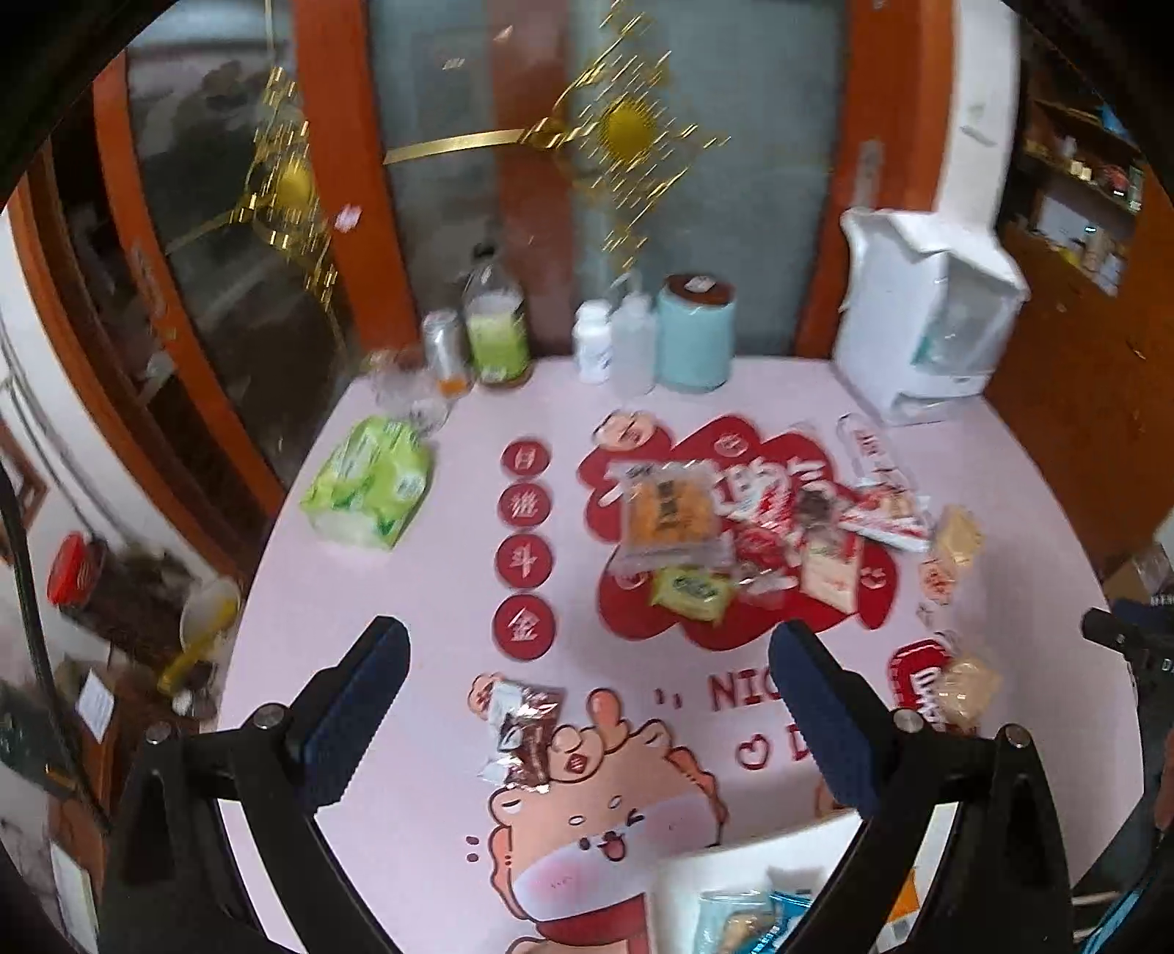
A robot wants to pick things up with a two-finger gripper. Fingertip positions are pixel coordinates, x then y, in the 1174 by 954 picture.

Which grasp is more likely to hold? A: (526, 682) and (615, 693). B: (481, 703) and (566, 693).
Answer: B

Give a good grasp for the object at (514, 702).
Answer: [[481, 696], [568, 715]]

